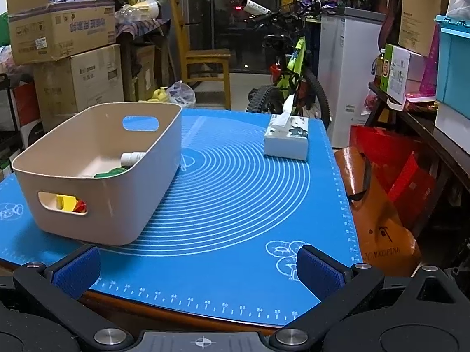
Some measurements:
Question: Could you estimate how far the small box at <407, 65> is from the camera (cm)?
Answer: 90.9

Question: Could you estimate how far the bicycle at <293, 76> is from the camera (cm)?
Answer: 125.3

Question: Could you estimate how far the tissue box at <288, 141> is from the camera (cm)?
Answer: 61.0

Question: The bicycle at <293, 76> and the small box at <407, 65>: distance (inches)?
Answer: 19.9

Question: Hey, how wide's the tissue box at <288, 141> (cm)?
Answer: 9.0

